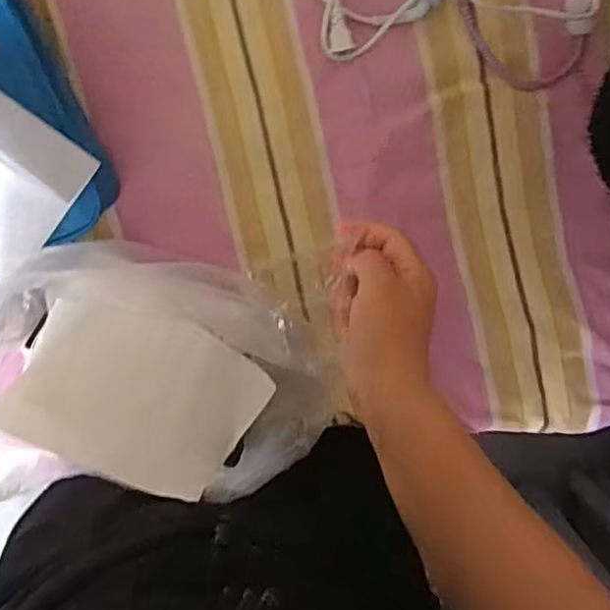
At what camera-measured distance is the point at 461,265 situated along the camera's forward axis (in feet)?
2.279

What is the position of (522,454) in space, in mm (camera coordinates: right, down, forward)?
(434, 285, 1329)

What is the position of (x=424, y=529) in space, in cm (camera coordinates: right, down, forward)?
(6.7, 12.3, 37.8)

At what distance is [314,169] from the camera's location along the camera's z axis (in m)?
0.665

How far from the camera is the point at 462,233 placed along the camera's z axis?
2.255ft

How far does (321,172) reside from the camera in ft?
2.181

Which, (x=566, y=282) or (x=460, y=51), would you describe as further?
(x=566, y=282)

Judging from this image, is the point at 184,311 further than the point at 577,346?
No

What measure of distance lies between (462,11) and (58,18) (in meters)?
0.435

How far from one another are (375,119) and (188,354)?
1.024 ft

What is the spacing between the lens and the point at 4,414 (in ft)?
2.015

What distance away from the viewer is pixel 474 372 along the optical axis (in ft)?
2.402

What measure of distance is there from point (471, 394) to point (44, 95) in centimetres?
56.7

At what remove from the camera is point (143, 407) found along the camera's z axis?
0.624 metres

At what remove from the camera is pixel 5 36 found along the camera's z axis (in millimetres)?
515

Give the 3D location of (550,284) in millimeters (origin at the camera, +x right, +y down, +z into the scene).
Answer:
(274, -30, 707)

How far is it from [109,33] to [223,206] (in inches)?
8.90

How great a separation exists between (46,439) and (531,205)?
0.571 m

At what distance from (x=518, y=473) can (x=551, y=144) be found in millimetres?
838

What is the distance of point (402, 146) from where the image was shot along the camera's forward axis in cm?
64.8

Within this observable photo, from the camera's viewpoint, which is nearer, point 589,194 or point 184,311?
point 184,311
